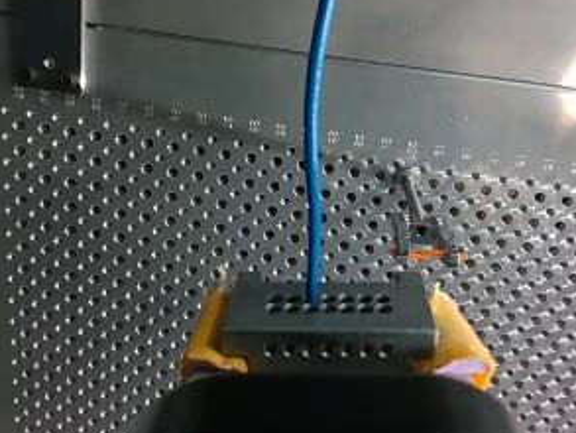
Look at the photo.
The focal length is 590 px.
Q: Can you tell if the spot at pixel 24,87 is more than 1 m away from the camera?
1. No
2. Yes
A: 1.
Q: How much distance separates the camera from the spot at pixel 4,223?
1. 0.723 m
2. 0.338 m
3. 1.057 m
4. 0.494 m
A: 4.
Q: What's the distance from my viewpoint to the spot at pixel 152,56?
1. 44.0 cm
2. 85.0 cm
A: 1.
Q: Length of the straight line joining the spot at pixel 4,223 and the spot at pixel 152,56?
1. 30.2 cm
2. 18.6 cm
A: 2.
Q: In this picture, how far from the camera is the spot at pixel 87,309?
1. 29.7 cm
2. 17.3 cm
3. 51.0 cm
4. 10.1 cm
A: 3.
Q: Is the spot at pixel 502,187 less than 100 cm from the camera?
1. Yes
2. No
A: 1.
